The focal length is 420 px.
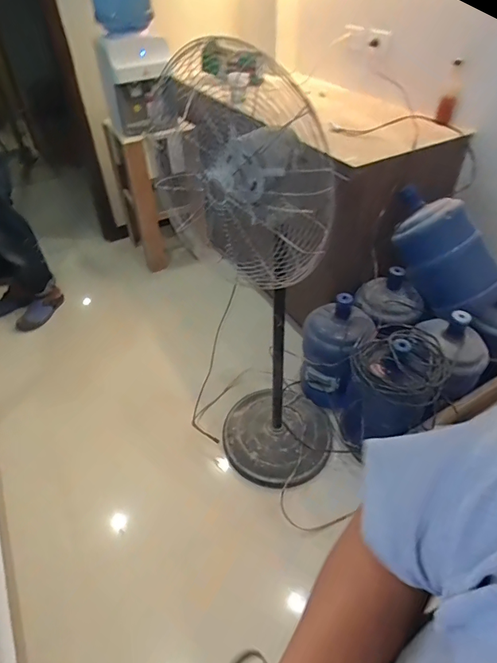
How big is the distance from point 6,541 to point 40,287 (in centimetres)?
121.7

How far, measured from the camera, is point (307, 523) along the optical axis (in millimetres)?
1328

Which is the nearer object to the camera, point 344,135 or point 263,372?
point 344,135

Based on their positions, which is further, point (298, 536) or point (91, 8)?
point (91, 8)

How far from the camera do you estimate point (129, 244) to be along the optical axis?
258.2cm

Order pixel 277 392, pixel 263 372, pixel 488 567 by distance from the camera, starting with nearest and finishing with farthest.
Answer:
pixel 488 567
pixel 277 392
pixel 263 372

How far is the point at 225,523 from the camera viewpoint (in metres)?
1.27

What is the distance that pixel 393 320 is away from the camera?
1515 mm

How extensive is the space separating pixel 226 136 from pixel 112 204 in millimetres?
1752

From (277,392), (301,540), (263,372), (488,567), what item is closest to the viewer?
(488,567)

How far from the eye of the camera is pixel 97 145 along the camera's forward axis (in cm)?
226.4

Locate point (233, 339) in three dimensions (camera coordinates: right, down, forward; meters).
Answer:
(-0.059, 0.031, 1.622)

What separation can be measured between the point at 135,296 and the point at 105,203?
26.07 inches

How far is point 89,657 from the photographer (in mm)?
1120

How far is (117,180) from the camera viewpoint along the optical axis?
234.3 centimetres

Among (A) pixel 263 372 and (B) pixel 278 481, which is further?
(A) pixel 263 372

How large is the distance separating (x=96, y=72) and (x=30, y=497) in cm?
192.5

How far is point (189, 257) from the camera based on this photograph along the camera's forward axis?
220.2cm

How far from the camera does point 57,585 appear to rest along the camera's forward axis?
3.898ft

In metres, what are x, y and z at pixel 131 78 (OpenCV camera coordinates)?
(-0.545, -1.180, 1.907)

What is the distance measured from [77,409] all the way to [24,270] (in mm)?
834

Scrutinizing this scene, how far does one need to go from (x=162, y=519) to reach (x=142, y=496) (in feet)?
0.29

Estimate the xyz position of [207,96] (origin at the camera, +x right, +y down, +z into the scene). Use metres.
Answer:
(-0.180, -1.026, 1.798)
